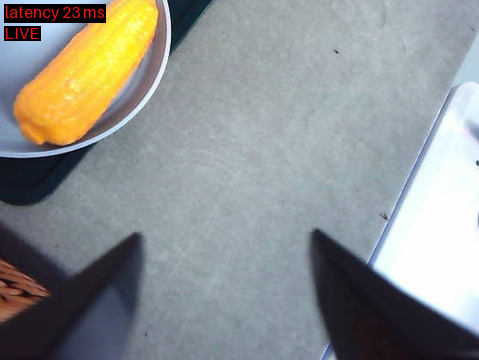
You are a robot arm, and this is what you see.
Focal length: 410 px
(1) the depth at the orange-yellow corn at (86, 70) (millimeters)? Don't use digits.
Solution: two hundred sixty-nine millimetres
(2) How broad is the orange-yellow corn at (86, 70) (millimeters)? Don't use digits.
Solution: forty-seven millimetres
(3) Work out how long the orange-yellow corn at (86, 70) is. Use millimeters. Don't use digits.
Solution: one hundred twenty-seven millimetres
